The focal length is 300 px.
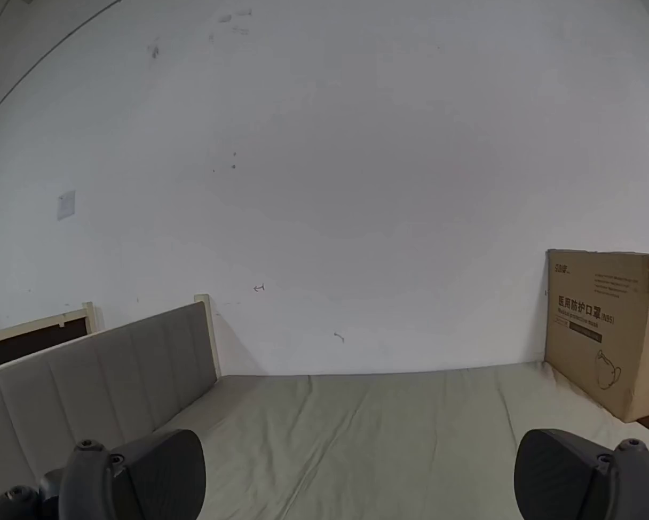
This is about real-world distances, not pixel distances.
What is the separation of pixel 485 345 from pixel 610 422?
2.084 feet

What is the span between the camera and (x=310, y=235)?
1.239 m

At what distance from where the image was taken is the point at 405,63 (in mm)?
1149

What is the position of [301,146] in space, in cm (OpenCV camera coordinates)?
(-10.2, -48.1, 123.6)

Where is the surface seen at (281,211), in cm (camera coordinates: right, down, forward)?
(-18.0, -20.1, 125.7)

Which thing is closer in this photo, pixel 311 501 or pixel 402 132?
pixel 311 501

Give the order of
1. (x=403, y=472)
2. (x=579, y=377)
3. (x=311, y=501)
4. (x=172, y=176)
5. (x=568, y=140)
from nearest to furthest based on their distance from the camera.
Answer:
(x=311, y=501)
(x=403, y=472)
(x=579, y=377)
(x=568, y=140)
(x=172, y=176)

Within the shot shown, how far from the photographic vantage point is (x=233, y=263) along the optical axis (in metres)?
1.300

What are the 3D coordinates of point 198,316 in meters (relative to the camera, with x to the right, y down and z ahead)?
(-0.535, 0.226, 1.206)

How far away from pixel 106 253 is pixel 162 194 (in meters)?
0.504

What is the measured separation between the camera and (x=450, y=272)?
1145 millimetres

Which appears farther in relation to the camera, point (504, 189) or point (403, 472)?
point (504, 189)

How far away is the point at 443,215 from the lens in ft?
3.754

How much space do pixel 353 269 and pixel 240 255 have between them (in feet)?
1.612

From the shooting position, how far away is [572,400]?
2.244 ft

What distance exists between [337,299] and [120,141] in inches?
58.39

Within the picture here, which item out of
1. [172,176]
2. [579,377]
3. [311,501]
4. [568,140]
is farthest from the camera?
[172,176]

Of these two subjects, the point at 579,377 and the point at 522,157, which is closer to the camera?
the point at 579,377

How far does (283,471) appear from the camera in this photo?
0.605m

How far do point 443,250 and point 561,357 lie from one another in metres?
0.666

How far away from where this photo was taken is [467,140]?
1.116 meters

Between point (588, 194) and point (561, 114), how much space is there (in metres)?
0.398

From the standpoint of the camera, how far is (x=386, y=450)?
25.63 inches
